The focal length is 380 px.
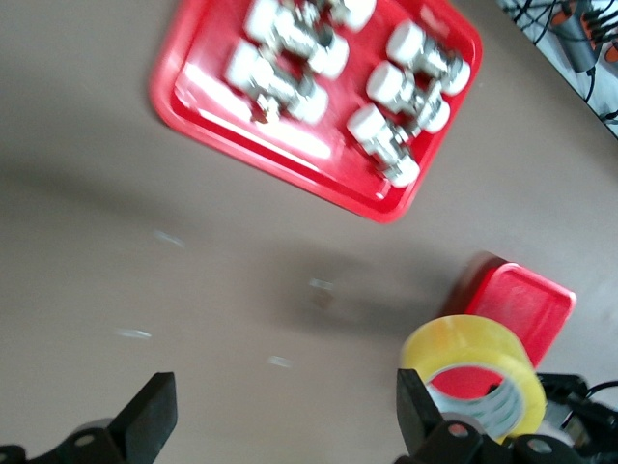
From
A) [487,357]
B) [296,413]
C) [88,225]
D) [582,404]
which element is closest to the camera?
[487,357]

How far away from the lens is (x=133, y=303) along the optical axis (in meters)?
0.44

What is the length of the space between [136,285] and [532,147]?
0.61 meters

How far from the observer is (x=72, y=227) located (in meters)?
0.39

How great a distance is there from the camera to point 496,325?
352 millimetres

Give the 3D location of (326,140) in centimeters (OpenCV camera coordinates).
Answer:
(1.8, -11.7, 45.7)

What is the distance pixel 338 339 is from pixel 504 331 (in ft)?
0.92

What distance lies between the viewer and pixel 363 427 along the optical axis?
671 mm

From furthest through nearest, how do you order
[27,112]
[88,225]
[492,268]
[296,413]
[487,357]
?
[492,268], [296,413], [88,225], [27,112], [487,357]

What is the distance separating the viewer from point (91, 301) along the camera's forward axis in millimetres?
420

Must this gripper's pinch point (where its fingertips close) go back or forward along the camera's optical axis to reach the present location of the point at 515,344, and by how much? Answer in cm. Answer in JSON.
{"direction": "forward", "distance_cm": 16.9}

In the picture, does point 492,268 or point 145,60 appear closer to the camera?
point 145,60

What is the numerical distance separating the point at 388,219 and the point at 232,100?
24.8cm

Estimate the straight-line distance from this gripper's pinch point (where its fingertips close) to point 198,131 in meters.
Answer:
0.30

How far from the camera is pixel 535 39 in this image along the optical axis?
53.7 cm

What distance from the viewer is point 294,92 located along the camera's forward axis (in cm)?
38.6

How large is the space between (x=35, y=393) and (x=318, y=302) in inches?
14.12

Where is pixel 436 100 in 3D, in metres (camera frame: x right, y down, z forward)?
(0.151, -0.165, 0.450)

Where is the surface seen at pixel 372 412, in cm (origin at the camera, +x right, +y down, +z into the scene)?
(10.7, 31.4, 66.4)

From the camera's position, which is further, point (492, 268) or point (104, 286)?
point (492, 268)

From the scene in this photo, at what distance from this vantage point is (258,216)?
46.1 centimetres

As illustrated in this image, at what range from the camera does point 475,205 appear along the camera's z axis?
0.59 meters

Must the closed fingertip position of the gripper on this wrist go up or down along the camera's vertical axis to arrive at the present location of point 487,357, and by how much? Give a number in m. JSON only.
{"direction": "down", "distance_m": 0.039}

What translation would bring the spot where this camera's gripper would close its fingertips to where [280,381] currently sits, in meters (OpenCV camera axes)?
(-0.037, 0.156, 0.398)

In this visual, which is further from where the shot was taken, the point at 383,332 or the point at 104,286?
the point at 383,332

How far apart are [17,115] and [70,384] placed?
30.6cm

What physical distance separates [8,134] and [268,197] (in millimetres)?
260
